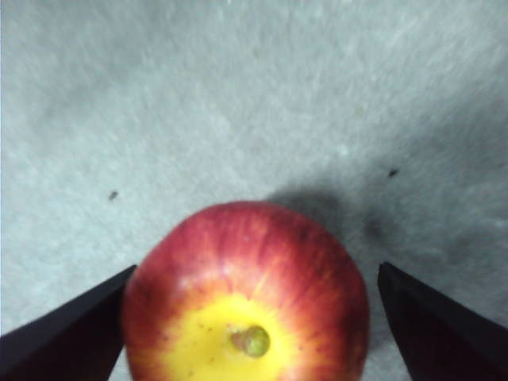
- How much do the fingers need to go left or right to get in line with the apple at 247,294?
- Left 0.004 m.
